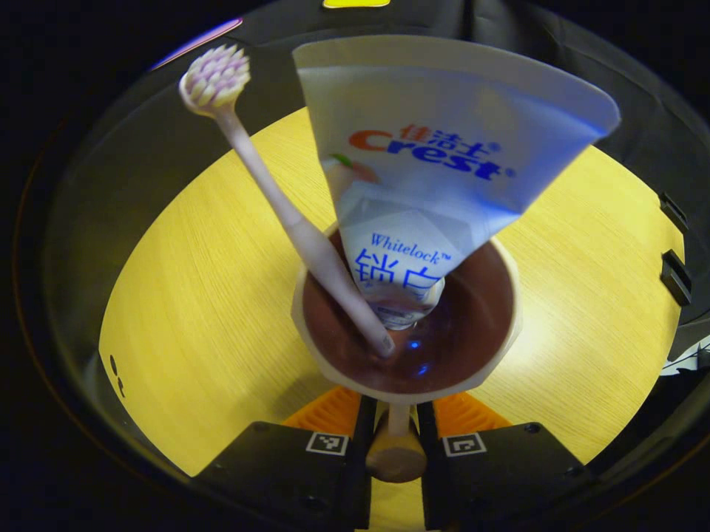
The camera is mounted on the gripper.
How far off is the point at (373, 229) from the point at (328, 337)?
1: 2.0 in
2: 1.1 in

1: 2.0 in

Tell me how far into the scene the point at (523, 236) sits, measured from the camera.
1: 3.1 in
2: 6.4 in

2: 6.4 in

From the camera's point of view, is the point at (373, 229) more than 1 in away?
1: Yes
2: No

1: Yes

